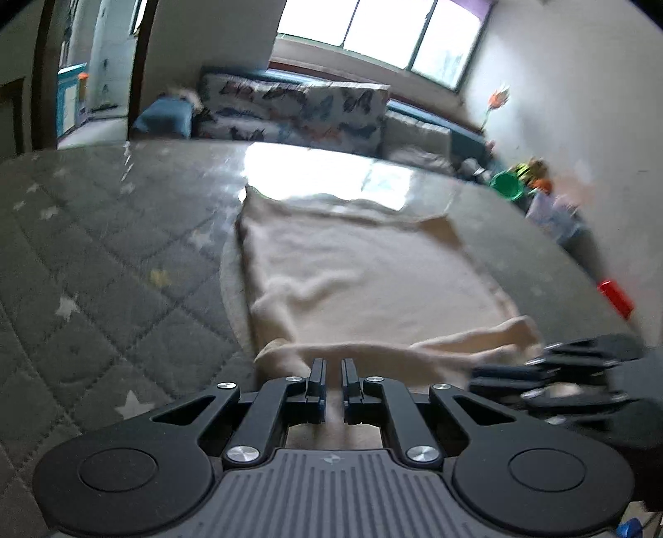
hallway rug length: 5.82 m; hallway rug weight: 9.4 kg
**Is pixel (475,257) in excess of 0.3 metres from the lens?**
yes

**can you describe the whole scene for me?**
a black robot gripper is facing a cream cloth laid out on a grey quilted surface with stars on it. behind it there's a patterned sofa under a bright window, with a doorway off to the left. some colourful items are piled along the right side, near a pinkish-orange flower.

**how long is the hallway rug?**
5.82 m

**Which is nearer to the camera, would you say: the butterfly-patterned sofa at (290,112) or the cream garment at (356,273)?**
the cream garment

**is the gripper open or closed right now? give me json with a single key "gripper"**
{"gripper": "open"}

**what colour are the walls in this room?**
the walls are white or light grey.

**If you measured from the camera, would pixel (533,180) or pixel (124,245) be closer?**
pixel (124,245)

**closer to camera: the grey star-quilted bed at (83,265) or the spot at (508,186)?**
the grey star-quilted bed

